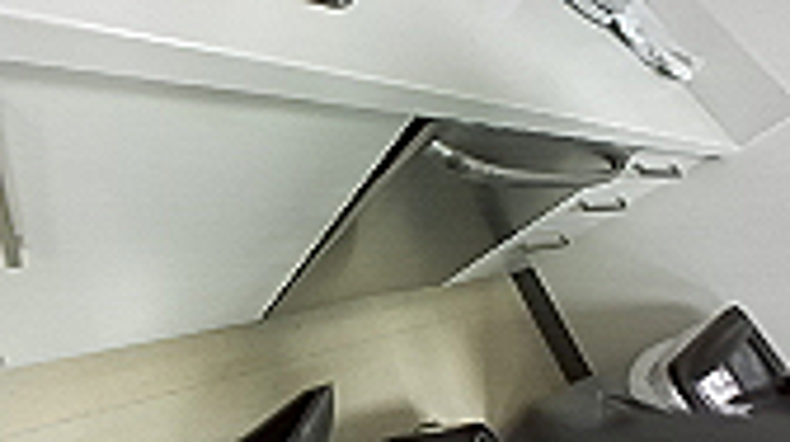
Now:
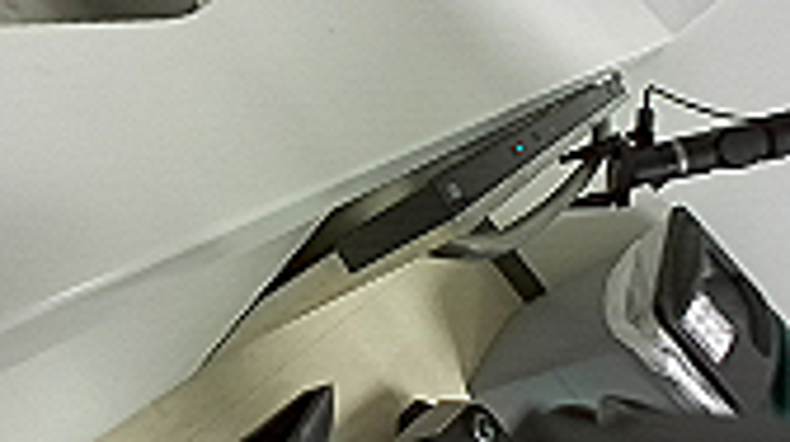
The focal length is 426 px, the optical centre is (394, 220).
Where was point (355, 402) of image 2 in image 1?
[378, 404]
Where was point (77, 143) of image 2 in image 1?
[287, 26]
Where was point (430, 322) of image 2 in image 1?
[466, 367]
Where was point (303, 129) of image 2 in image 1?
[373, 58]
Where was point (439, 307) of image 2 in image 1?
[479, 359]
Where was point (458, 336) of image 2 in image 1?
[491, 391]
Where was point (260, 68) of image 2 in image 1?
[362, 32]
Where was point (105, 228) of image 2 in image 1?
[289, 49]
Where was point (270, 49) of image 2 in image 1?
[369, 28]
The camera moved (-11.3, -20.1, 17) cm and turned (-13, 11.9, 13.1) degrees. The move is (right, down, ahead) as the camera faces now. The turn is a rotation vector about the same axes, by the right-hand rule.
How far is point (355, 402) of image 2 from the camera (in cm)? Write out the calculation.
Same point in image 1: (378, 404)
Lens distortion: small
Without the rotation = (378, 404) rotated by (13, -11.9, -13.1) degrees = (322, 310)
Disparity in y = 310 − 402 = -92 px
Pixels from centre = 310 − 220 = 90 px
Depth = (focal length × move down − pixels from centre × move ahead) ÷ disparity = (426 × (-20.1) − 90 × 17) ÷ (-92) = (-8562.6 − 1530) ÷ (-92) = -10092.6 ÷ (-92) = 109.7 cm
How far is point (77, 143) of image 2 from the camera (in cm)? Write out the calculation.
Same point in image 1: (287, 26)
Lens distortion: small
Without the rotation = (287, 26) rotated by (13, -11.9, -13.1) degrees = (96, -84)
Disparity in y = -84 − 143 = -227 px
Pixels from centre = -84 − 220 = -304 px
Depth = (focal length × move down − pixels from centre × move ahead) ÷ disparity = (426 × (-20.1) − (-304) × 17) ÷ (-227) = (-8562.6 − (-5168)) ÷ (-227) = -3394.6 ÷ (-227) = 15.0 cm
